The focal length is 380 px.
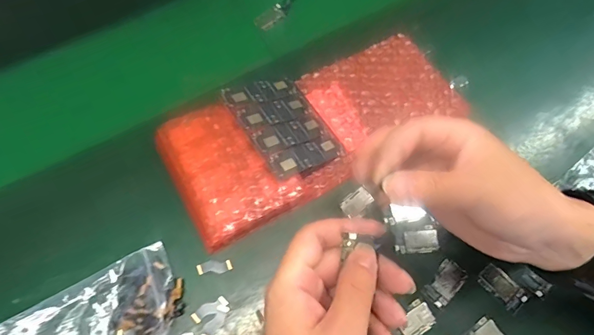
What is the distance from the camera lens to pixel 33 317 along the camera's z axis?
287mm

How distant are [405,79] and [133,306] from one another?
0.317 meters

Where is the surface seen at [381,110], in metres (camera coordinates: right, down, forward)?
(0.082, -0.055, 0.373)

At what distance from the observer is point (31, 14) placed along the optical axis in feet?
3.823

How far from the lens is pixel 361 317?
0.196 m

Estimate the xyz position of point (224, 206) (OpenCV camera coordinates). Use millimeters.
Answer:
(-57, 30, 302)

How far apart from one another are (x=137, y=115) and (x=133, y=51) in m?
0.198

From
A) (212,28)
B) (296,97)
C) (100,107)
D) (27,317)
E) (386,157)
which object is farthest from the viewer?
(100,107)

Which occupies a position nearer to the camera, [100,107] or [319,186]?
[319,186]

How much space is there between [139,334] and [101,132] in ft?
3.586

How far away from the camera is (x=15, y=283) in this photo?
307mm

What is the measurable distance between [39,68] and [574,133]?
1212 millimetres

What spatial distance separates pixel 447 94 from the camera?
378 millimetres

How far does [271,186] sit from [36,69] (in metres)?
1.051

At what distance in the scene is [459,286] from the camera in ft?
1.034

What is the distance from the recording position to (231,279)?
31.0 cm

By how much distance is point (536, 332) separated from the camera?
0.998ft

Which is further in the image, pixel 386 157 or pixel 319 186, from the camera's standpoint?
pixel 319 186

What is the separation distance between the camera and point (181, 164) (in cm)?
31.5

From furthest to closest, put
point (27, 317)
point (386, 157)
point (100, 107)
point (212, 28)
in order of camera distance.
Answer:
point (100, 107)
point (212, 28)
point (27, 317)
point (386, 157)

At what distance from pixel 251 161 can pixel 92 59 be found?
107.0cm

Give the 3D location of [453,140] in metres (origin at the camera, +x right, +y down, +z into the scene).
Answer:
(0.090, -0.016, 0.220)
